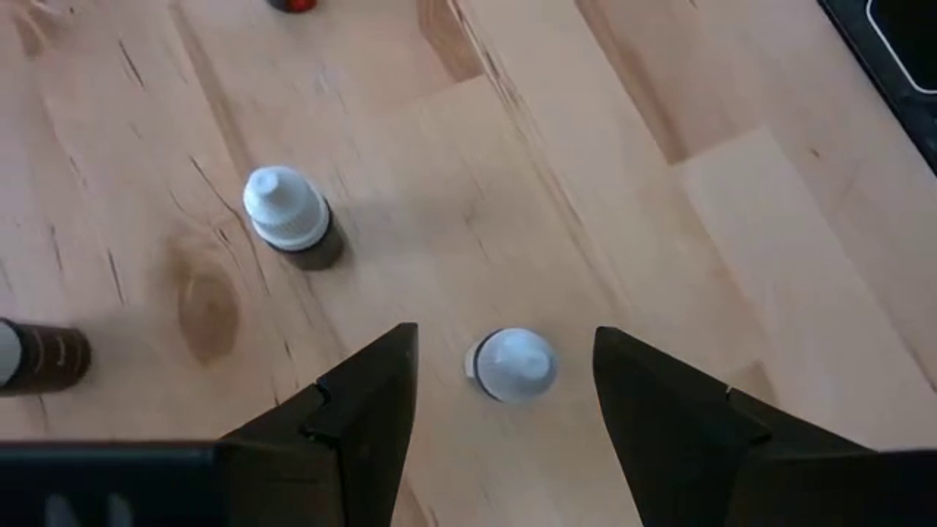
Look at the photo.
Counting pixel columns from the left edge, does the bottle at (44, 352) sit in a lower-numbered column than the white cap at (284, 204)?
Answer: yes
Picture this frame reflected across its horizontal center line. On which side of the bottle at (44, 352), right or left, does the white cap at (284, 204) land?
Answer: right
